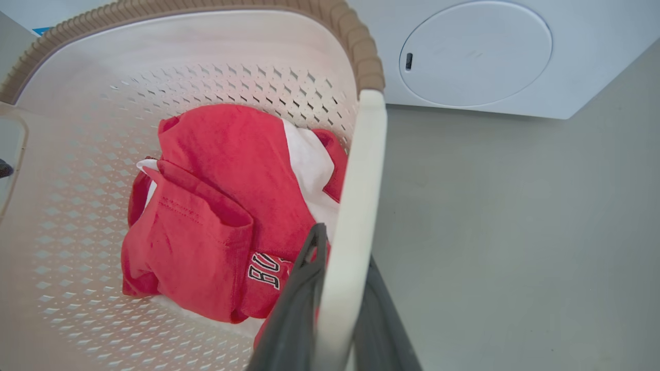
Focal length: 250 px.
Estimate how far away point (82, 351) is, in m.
0.18
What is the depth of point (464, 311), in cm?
20.6
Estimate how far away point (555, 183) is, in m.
0.20
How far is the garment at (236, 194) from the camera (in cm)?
18.2
